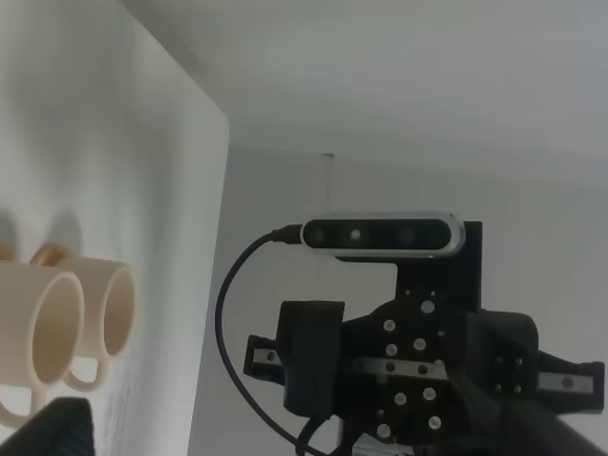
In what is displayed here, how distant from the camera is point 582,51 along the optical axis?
50.8 centimetres

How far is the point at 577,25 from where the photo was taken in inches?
18.52

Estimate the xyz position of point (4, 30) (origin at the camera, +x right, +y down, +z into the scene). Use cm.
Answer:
(-12.5, -8.3, 30.3)

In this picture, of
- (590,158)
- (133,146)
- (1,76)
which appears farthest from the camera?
(590,158)

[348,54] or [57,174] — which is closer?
[57,174]

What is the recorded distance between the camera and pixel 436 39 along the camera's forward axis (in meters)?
0.51

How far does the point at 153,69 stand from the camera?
19.50 inches

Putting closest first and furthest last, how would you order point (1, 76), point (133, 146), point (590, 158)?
point (1, 76) → point (133, 146) → point (590, 158)

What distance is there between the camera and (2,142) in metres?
0.31

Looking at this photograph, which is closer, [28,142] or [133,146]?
[28,142]

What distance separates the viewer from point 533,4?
45.0 cm

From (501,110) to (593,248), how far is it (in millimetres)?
291

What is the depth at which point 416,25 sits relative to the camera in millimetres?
495

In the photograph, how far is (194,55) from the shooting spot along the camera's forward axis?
1.933 ft

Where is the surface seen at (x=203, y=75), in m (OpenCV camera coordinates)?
(-0.087, -0.133, 0.633)

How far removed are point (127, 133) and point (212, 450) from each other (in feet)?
1.69

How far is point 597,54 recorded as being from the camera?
1.667 feet

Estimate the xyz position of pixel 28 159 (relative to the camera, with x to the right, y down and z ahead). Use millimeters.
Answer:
(-129, -32, 337)

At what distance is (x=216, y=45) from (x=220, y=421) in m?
0.47

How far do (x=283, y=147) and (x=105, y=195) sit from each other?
420mm

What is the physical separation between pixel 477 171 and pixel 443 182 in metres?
0.04

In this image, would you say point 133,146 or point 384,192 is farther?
point 384,192

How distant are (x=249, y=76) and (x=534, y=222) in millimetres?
403
